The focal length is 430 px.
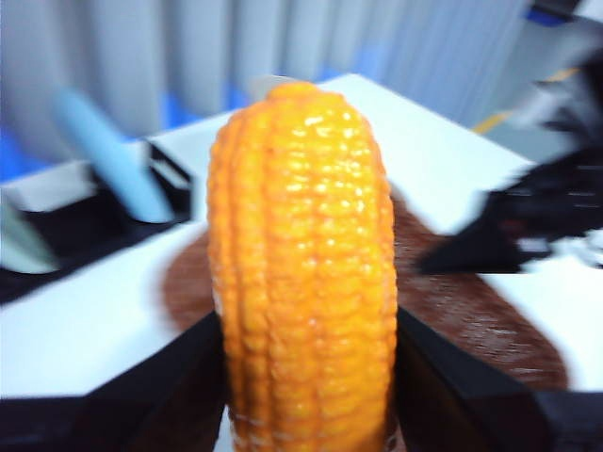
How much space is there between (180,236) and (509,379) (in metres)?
0.573

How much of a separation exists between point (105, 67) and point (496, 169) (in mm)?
736

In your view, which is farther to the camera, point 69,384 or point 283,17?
point 283,17

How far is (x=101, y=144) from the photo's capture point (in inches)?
18.69

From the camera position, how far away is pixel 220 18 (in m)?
0.730

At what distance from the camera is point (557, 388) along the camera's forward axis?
1.375 ft

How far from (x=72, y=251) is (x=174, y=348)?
517 millimetres

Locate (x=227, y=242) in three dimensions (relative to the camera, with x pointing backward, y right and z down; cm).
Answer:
(-9.6, -1.8, 0.4)

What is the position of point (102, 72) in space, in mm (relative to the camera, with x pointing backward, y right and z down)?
(-676, -325, -242)

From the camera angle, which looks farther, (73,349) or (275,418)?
(73,349)

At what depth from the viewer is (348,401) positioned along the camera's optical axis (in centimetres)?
9.3

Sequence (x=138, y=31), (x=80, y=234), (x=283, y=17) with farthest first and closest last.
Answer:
(x=283, y=17), (x=138, y=31), (x=80, y=234)

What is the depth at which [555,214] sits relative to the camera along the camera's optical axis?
29.3 cm

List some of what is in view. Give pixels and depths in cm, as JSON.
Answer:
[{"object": "orange-yellow corn", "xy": [301, 273], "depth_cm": 9.1}]

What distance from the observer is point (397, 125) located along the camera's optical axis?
0.948 m

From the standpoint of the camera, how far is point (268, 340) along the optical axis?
0.304ft

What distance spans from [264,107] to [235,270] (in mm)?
39

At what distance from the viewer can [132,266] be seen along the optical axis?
1.841 ft
